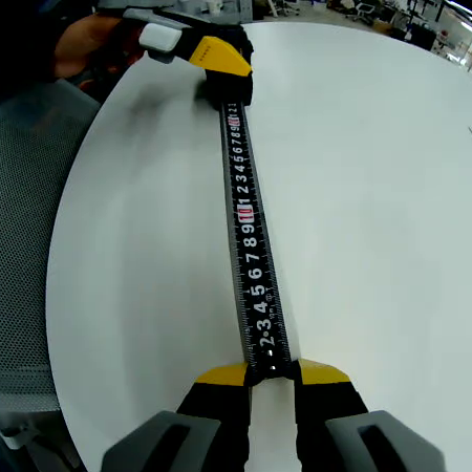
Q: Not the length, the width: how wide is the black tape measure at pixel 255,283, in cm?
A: 2.3 cm
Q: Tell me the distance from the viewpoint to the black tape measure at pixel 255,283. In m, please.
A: 0.126 m
